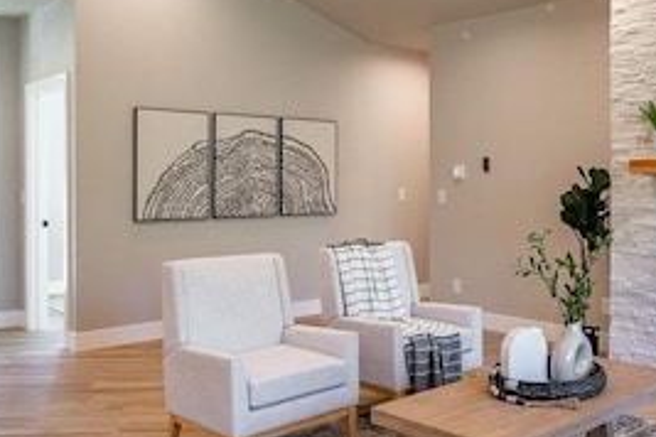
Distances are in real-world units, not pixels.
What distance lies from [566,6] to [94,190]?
3.84m

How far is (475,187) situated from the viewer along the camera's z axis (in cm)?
621

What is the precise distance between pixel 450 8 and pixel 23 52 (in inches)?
142

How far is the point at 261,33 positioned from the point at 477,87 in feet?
6.53

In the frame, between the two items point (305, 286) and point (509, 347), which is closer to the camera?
point (509, 347)

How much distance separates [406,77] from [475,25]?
155 cm

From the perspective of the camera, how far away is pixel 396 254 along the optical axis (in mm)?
4420

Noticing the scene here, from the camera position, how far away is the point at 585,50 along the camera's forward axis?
17.2 feet

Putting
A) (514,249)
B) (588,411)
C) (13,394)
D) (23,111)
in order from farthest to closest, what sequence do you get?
1. (23,111)
2. (514,249)
3. (13,394)
4. (588,411)

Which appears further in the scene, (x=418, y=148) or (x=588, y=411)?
(x=418, y=148)

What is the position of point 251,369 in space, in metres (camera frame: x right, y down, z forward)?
(-0.30, 0.67, 3.43)

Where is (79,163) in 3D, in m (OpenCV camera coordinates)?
(-1.73, -0.42, 5.92)

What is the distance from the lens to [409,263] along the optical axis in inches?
175

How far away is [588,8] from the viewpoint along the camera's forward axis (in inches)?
205

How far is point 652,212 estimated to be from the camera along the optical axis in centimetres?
420

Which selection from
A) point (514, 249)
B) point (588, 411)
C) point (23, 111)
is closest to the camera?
point (588, 411)

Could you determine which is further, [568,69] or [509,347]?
[568,69]

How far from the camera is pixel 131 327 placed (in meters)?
6.21

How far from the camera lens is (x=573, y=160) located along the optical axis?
5339 millimetres

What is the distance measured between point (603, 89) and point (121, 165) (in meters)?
3.73

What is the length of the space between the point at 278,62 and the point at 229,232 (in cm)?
158

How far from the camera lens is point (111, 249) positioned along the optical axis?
6.09 m

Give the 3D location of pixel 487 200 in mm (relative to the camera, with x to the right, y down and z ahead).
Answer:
(1390, -162, 6100)
